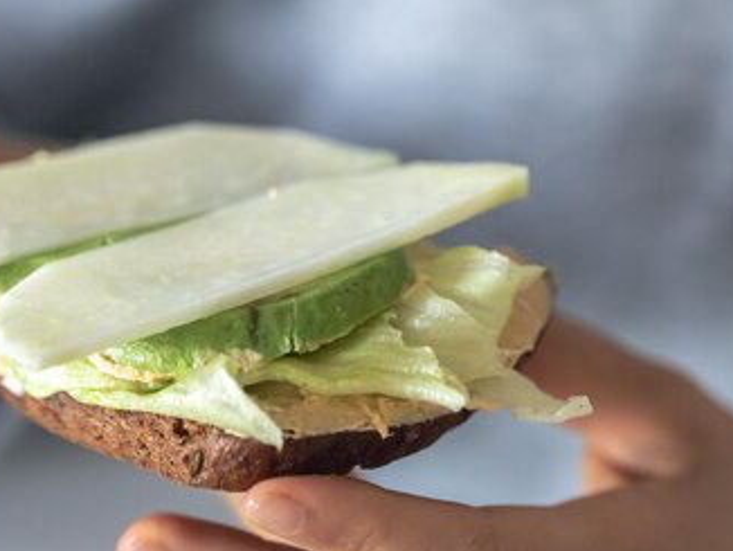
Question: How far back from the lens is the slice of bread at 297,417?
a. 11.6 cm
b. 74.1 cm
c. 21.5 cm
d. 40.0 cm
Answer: d

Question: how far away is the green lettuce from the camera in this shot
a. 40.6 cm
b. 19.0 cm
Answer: a

